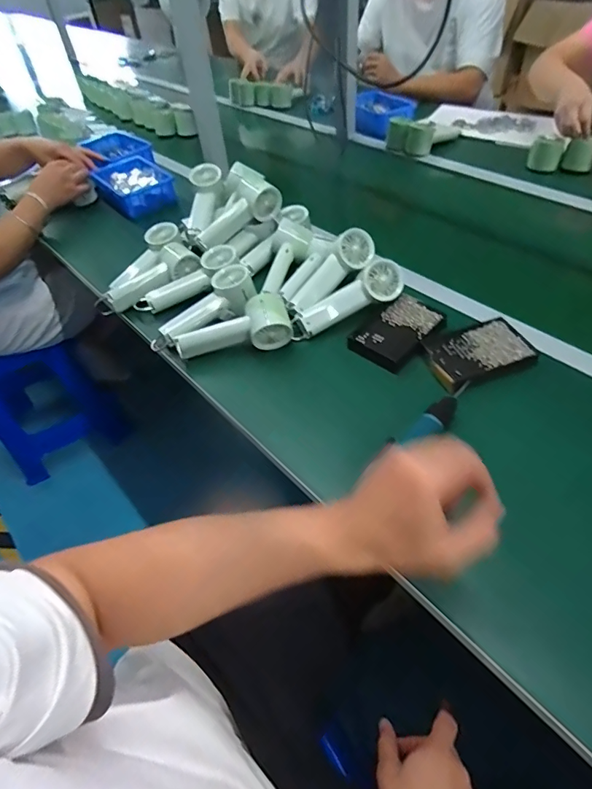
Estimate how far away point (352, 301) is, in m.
0.67
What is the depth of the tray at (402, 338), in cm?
67.9
